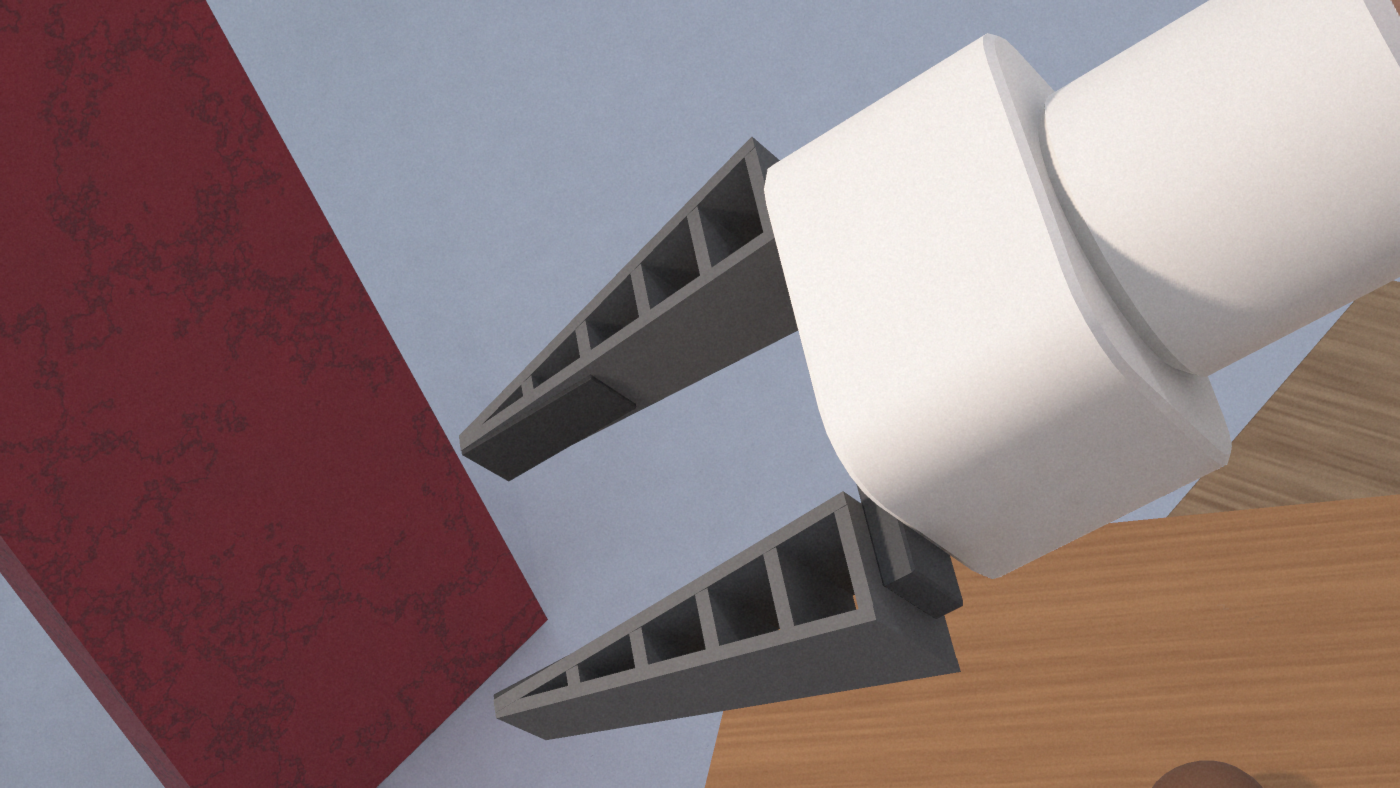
**Question:** In this picture, how far from the camera is the point at 184,357? Use a full sentence.
**Answer:** From the viewpoint of this photo, the point at 184,357 is 1.83 m away.

**Question:** Which of the two, the point at 1216,775 or the point at 978,29, is further from the camera? Use a full sentence.
**Answer:** Ranking the point at 1216,775 and the point at 978,29 by depth, the farther comes out as the point at 978,29.

**Question:** Determine whether the point at 554,644 or the point at 105,365 is closer to the camera. Use a full sentence.
**Answer:** In this photo, of the point at 554,644 and the point at 105,365, the one closer to the camera is the point at 105,365.

**Question:** the depth at the point at 731,696? Use a full sentence.
**Answer:** The z-distance from the camera to the point at 731,696 is 0.35 m.

